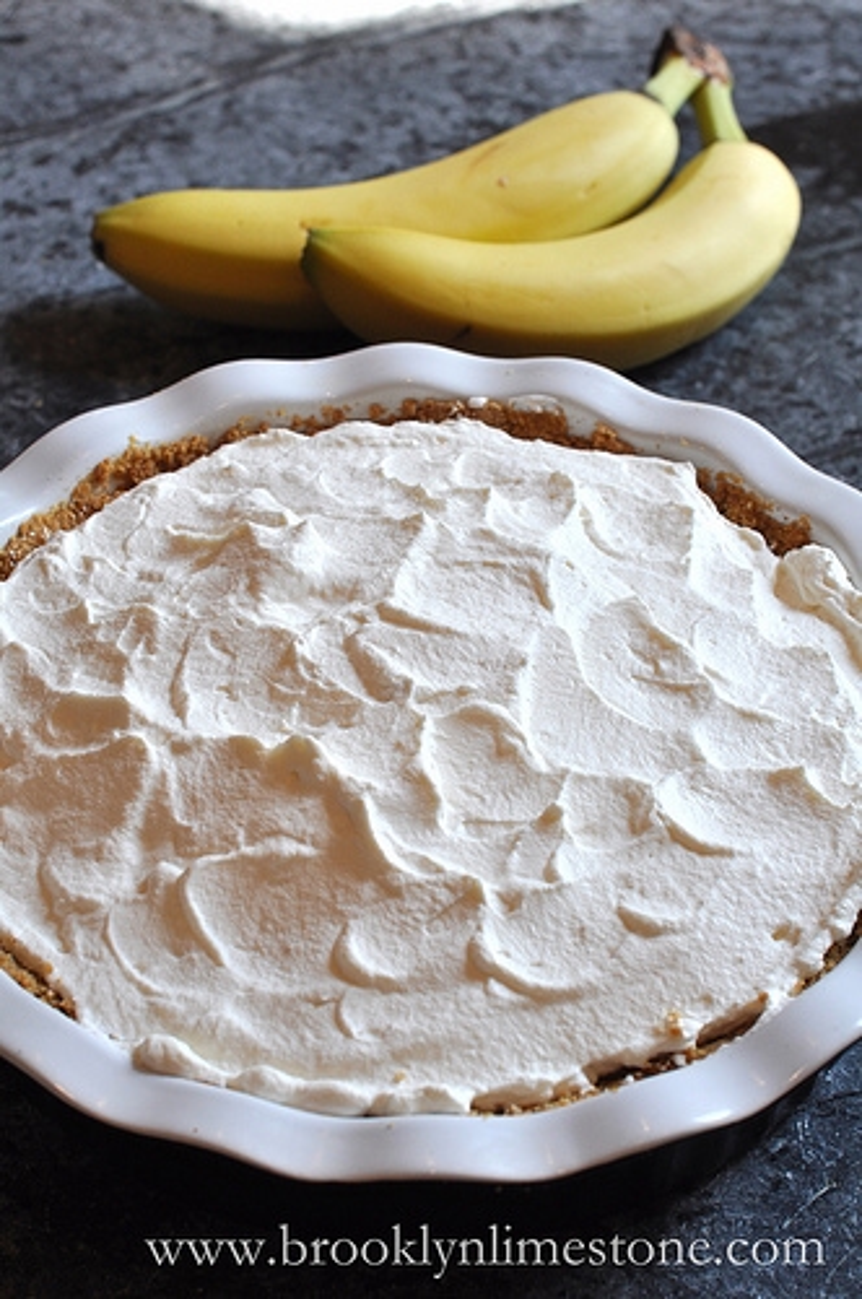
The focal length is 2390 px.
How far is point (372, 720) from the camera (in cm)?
56.0
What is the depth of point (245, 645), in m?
0.576
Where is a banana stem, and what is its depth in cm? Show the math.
Pixel: (684, 68)
Edges: (655, 97), (704, 42)
Size in the image = √((704 − 655)² + (97 − 42)²) = 74 px
Real size ≈ 2.4 cm
Depth = focal length × real size ÷ size in the image = 2390 × 2.4 ÷ 74 = 77.5 cm
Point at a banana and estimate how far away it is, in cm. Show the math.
Pixel: (429, 196)
Edges: (118, 274), (673, 128)
Size in the image = √((673 − 118)² + (274 − 128)²) = 574 px
Real size ≈ 17.7 cm
Depth = focal length × real size ÷ size in the image = 2390 × 17.7 ÷ 574 = 73.7 cm
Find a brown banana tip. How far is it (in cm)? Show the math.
Pixel: (691, 53)
Edges: (660, 40), (730, 74)
Size in the image = √((730 − 660)² + (74 − 40)²) = 78 px
Real size ≈ 2.5 cm
Depth = focal length × real size ÷ size in the image = 2390 × 2.5 ÷ 78 = 76.6 cm
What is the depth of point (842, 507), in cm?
60.9
